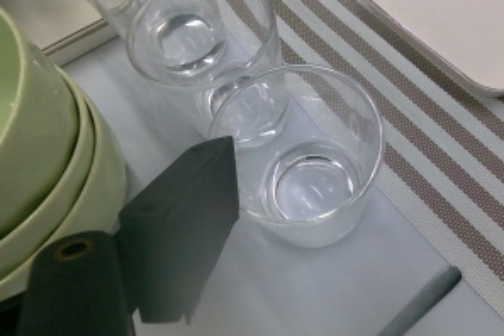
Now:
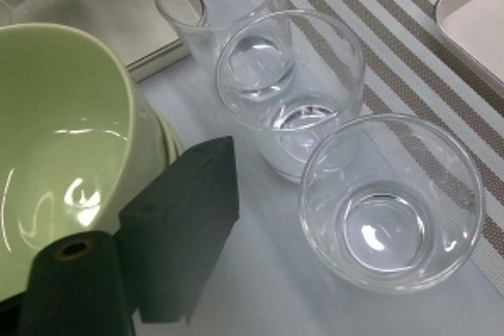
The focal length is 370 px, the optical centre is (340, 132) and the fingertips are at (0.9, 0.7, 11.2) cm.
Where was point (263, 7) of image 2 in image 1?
out of view
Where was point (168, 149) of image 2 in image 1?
[80, 115]
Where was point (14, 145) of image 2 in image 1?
out of view
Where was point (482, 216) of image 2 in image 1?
[383, 145]
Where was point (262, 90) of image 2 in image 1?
[193, 66]
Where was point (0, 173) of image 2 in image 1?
out of view
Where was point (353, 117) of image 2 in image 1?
[268, 67]
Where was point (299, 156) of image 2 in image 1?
[233, 125]
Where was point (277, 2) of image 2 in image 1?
out of view
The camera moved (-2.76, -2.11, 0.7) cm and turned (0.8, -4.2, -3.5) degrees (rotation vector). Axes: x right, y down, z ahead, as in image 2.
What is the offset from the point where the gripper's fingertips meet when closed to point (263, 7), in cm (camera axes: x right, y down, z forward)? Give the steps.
In image 1: out of view, so can't triangulate
Depth ≈ 19.9 cm
Right of the camera = (x − centre x) × depth ÷ focal length = (263 − 340) × 19.9 ÷ 370 = -4.1 cm
Down from the camera = (y − centre y) × depth ÷ focal length = (7 − 132) × 19.9 ÷ 370 = -6.7 cm
Offset = (right, down, depth) − fingertips = (-4.1, -6.7, 19.9) − (0.9, 0.7, 11.2) = (-5.0, -7.4, 8.7) cm
Between the fingers? no
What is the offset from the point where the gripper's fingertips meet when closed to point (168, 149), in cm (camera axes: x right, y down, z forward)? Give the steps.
In image 1: (80, 115)
Lens distortion: small
Corrected for the turn = (80, 115) rotated by (-0.8, 4.2, 3.5) degrees = (120, 107)
Disparity in x = 120 − 168 = -48 px
Pixels from centre = 120 − 340 = -220 px
Depth = (focal length × move right − pixels from centre × move ahead) ÷ disparity = (370 × (-2.76) − (-220) × 0.7) ÷ (-48) = (-1021.2 − (-154)) ÷ (-48) = -867.2 ÷ (-48) = 18.1 cm
Right of the camera = (x − centre x) × depth ÷ focal length = (168 − 340) × 18.1 ÷ 370 = -8.4 cm
Down from the camera = (y − centre y) × depth ÷ focal length = (149 − 132) × 18.1 ÷ 370 = 0.8 cm
Offset = (right, down, depth) − fingertips = (-8.4, 0.8, 18.1) − (0.9, 0.7, 11.2) = (-9.3, 0.1, 6.9) cm
Between the fingers? no
